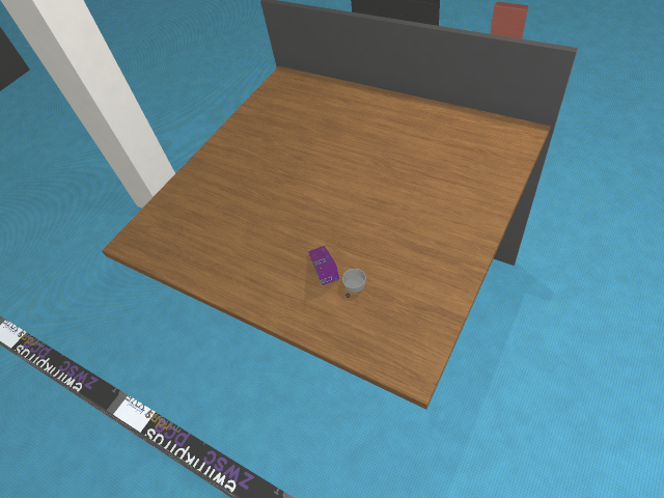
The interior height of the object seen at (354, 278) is 2 cm.
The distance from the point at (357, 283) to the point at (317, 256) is 12 cm.
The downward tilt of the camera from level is 52 deg.
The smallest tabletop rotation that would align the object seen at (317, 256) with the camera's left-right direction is 70 deg.
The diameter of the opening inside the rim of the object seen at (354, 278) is 5 cm.
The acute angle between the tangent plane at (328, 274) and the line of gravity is 1 deg.
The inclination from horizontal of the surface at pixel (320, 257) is 28 deg.
